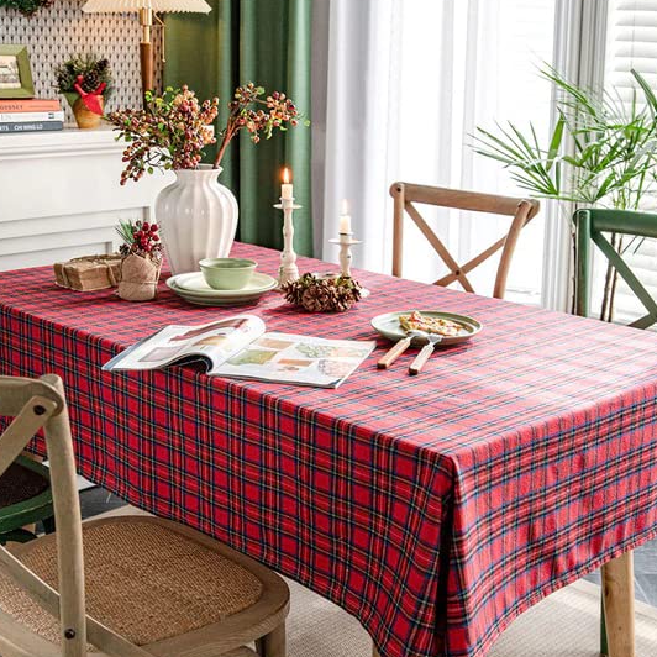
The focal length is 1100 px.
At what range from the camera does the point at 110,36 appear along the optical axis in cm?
401

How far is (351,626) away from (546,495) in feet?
3.30

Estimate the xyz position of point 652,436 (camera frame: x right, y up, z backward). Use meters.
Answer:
(0.54, -0.18, -1.84)

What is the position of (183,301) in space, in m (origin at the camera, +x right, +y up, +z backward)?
(-0.31, 0.06, -2.39)

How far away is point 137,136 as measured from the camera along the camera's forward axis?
2398 mm

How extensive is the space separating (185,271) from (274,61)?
1.69 metres

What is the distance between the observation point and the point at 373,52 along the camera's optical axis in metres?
3.72

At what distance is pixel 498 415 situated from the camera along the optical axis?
65.5 inches

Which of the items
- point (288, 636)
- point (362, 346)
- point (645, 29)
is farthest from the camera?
point (645, 29)

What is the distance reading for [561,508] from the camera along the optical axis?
1.70 m

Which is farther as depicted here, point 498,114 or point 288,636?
point 498,114

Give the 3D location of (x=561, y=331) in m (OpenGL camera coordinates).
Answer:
(0.46, -0.01, -2.17)

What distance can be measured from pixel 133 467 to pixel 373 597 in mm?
609

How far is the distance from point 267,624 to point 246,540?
16 centimetres

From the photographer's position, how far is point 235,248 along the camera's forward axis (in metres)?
2.92

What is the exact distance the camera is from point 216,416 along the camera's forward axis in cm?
182

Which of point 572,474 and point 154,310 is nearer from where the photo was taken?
point 572,474

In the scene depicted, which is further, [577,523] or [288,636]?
[288,636]

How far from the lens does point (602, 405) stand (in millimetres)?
1734

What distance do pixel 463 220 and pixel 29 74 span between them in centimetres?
149

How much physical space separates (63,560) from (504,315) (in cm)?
114

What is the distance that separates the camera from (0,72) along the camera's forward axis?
349 cm

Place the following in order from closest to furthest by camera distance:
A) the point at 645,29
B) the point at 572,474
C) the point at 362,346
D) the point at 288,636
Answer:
1. the point at 572,474
2. the point at 362,346
3. the point at 288,636
4. the point at 645,29
